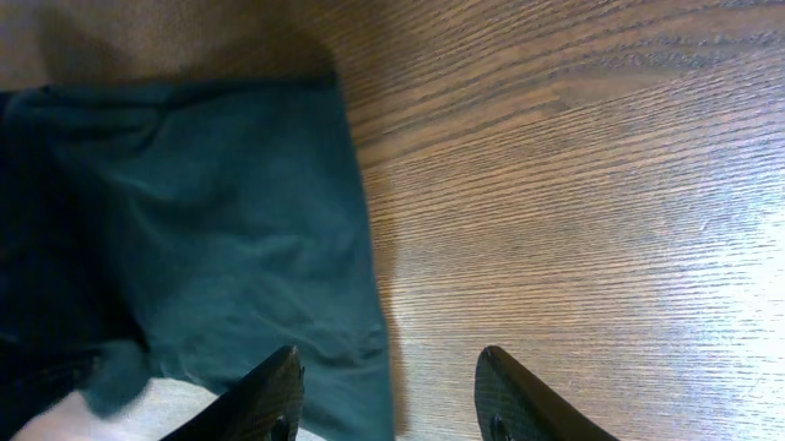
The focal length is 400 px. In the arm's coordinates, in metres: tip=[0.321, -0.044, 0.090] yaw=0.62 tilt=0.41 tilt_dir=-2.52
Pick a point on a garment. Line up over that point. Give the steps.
Garment: at (205, 167)
Where the gripper would land: (479, 210)
Error right in the image: about -0.152 m
Error up in the image: about 0.005 m
Image right, in the arm's axes = (cos(yaw), sin(yaw)) = (cos(0.62), sin(0.62)) = (0.814, 0.581)
Image up, in the arm's axes = (-sin(yaw), cos(yaw)) = (-0.581, 0.814)
Move = error right * image right + error up * image up = -0.152 * (0.814, 0.581) + 0.005 * (-0.581, 0.814) = (-0.127, -0.084) m
Target = tip + move = (0.321, -0.044) + (-0.127, -0.084) = (0.194, -0.128) m
Length of the move = sqrt((-0.127)^2 + (-0.084)^2) = 0.152 m
Lined up before moving (within 0.02 m)? 0.152 >= 0.02, so no
